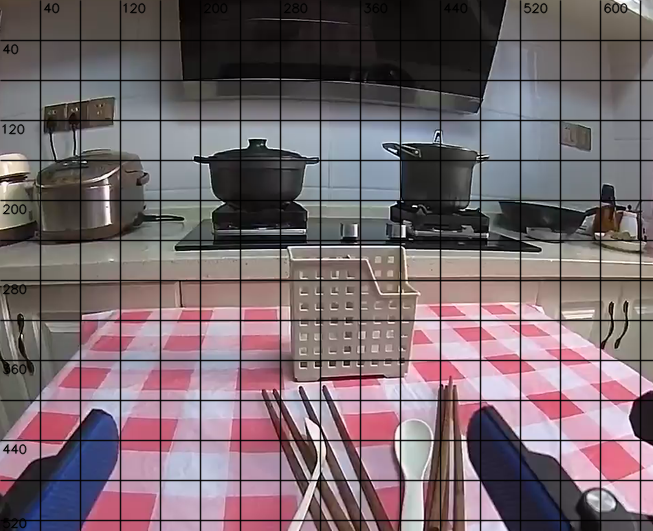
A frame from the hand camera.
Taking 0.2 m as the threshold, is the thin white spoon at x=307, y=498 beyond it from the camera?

Yes.

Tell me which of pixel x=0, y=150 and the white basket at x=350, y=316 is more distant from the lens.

Pixel x=0, y=150.

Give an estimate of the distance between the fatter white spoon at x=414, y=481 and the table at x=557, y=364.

0.363 m.

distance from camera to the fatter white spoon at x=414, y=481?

0.298 m.

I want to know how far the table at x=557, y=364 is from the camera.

0.542 m.

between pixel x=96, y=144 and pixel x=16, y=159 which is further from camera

Pixel x=96, y=144.

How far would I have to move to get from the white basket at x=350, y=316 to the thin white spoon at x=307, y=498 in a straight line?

0.231 m.

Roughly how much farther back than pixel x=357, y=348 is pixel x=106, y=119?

0.671 m.

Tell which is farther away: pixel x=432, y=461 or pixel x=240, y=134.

Pixel x=240, y=134.

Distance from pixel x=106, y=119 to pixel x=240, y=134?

0.440 m.

